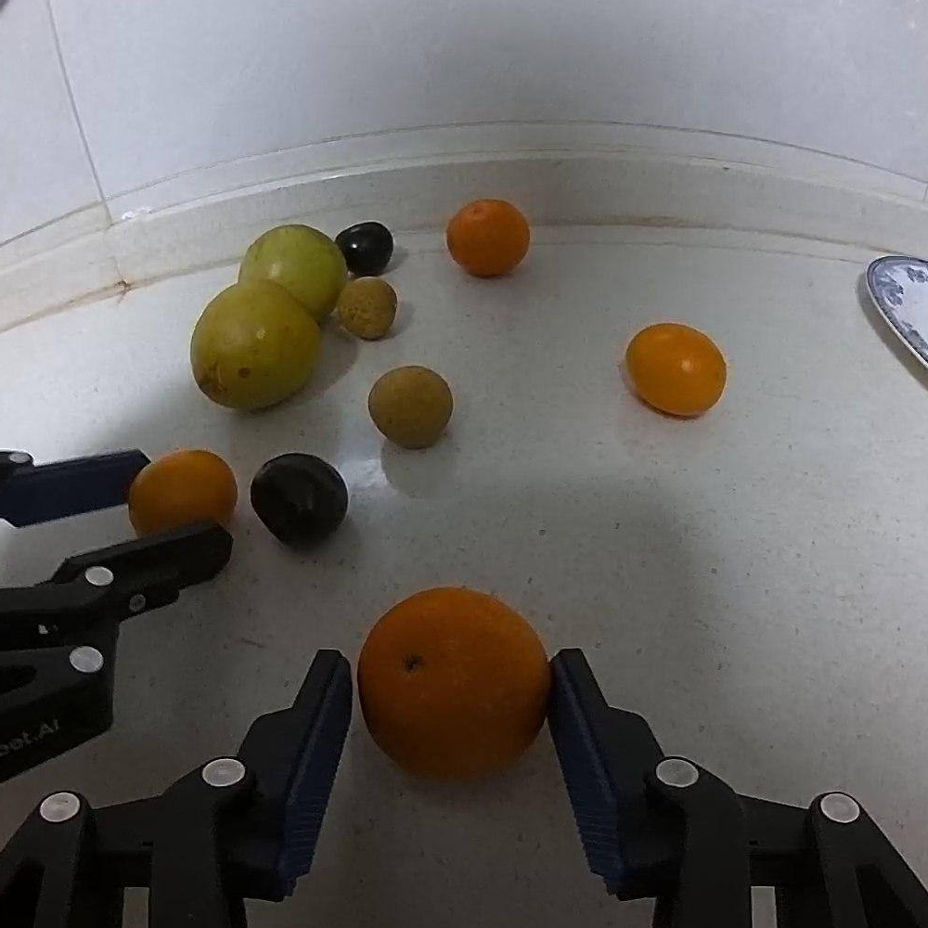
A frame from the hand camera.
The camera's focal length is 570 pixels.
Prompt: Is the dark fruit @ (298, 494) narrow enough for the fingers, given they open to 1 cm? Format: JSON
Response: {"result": false}

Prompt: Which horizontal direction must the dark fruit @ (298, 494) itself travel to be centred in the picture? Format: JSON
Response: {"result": "right"}

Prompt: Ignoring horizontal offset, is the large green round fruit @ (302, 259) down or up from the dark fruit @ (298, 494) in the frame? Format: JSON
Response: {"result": "up"}

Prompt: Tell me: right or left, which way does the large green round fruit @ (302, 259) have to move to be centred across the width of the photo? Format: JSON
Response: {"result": "right"}

